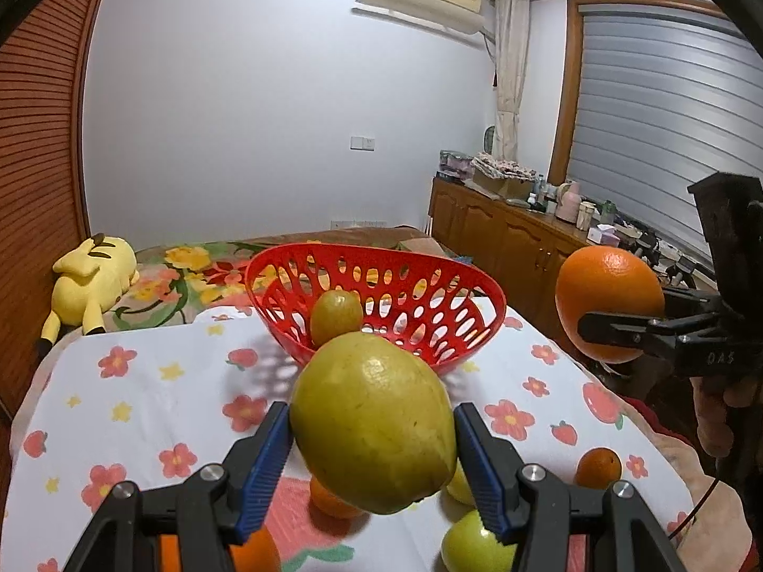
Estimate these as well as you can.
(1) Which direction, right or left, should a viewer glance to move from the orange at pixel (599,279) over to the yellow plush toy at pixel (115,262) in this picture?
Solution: left
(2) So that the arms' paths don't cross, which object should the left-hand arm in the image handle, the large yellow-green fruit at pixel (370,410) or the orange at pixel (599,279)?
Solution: the large yellow-green fruit
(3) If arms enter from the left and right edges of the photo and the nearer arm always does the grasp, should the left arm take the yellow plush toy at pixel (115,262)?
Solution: yes
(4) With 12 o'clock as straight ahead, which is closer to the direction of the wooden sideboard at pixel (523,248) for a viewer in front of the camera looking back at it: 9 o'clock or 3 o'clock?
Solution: 9 o'clock
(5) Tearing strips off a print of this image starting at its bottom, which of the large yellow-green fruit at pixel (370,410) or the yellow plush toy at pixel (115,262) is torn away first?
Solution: the large yellow-green fruit
